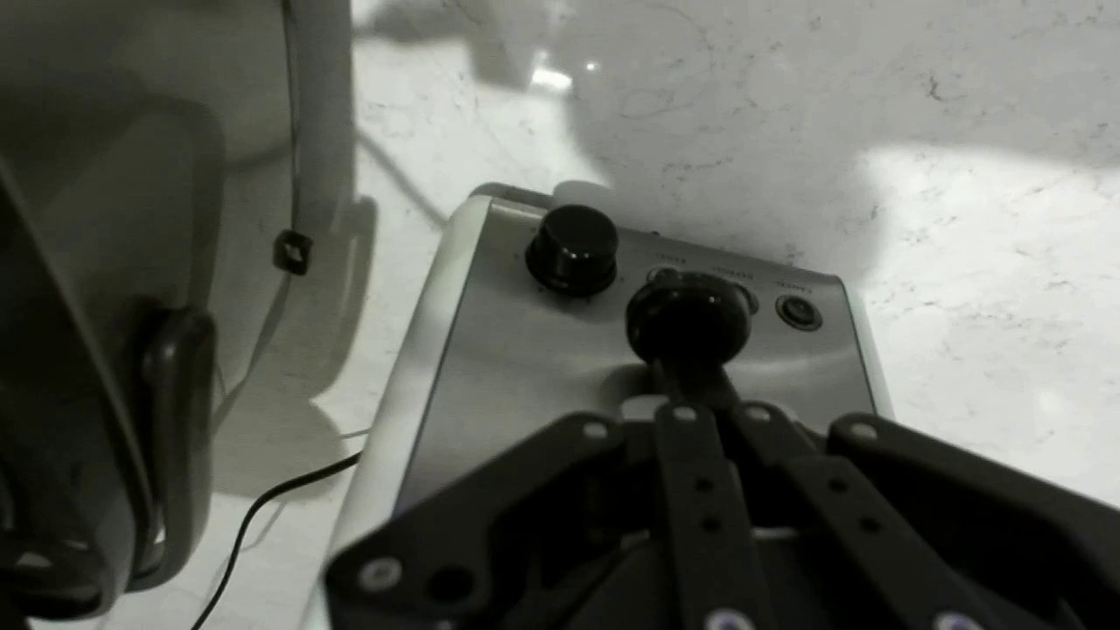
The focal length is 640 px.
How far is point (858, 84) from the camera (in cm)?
20.8
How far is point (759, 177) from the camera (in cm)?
23.7
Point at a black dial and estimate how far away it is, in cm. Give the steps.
Pixel: (570, 256)
Edges: (557, 291), (597, 211)
Size in the image = sqrt((597 - 557)^2 + (291 - 211)^2) = 89 px
Physical size ≈ 2.9 cm
Distance = focal length * physical size / size in the image = 640 * 2.9 / 89 = 20.9 cm
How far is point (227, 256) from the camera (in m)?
0.177
